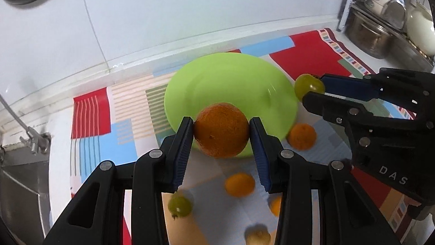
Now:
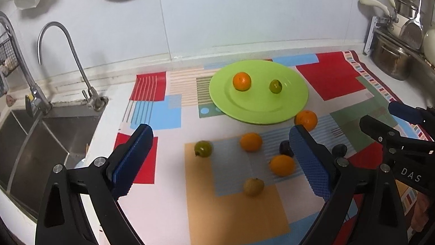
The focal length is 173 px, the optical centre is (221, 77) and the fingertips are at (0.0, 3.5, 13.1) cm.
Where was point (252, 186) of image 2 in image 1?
[258, 244]
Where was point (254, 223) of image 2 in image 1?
out of view
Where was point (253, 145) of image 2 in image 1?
[244, 188]
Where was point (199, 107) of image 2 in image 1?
[157, 137]
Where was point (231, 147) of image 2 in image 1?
[215, 195]
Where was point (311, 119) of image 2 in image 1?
[310, 137]
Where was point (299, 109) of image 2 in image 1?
[290, 123]
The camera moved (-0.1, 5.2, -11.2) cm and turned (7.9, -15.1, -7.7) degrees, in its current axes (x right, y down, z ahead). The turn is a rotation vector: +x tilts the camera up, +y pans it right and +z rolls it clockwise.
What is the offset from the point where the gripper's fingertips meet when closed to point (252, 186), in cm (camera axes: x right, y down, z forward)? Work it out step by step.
Match in image 1: (258, 244)
Lens distortion: too large to triangulate
Depth by eye ≈ 19.1 cm
Right of the camera ≈ 4.1 cm
Down from the camera ≈ 14.3 cm
From the fingertips = (right, down, depth) - fingertips = (4.1, 14.3, 19.1) - (0.0, 3.5, 13.1) = (4.1, 10.8, 6.0) cm
Is that point where the fingertips would close? no
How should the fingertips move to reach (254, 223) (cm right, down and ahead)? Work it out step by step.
Match in image 1: out of view, so can't triangulate
Depth by eye ≈ 16.1 cm
Right of the camera ≈ 4.3 cm
Down from the camera ≈ 18.9 cm
From the fingertips = (right, down, depth) - fingertips = (4.3, 18.9, 16.1) - (0.0, 3.5, 13.1) = (4.3, 15.4, 3.0) cm
Is that point where the fingertips would close? no
